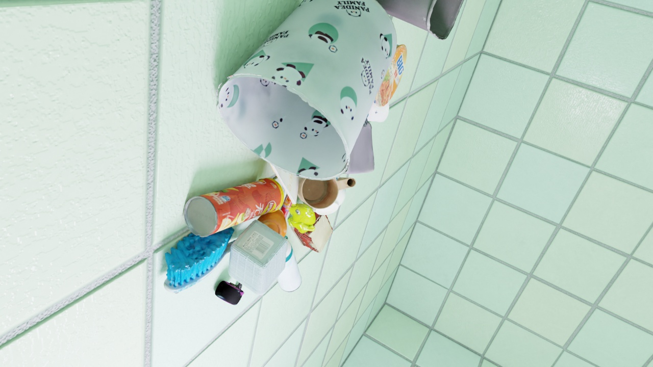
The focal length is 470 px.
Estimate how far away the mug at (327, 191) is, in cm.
106.7
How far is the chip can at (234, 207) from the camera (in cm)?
85.6
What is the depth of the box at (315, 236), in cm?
129.9
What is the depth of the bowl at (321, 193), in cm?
117.0
